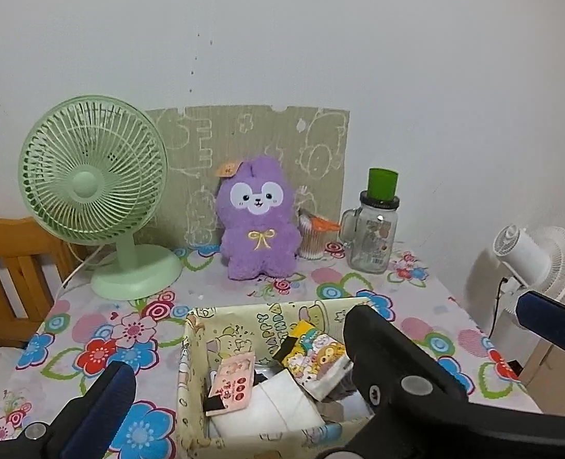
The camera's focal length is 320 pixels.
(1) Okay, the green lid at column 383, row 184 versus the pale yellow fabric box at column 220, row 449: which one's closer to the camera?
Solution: the pale yellow fabric box
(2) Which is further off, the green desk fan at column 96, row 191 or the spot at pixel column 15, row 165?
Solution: the spot at pixel column 15, row 165
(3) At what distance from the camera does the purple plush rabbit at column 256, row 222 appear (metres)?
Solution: 0.523 m
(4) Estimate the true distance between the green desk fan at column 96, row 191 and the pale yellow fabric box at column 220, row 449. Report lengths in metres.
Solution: 0.330 m
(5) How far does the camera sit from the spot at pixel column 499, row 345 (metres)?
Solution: 1.027 m
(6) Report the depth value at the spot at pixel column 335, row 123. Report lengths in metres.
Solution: 0.599 m
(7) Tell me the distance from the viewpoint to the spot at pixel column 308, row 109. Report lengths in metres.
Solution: 0.580 m
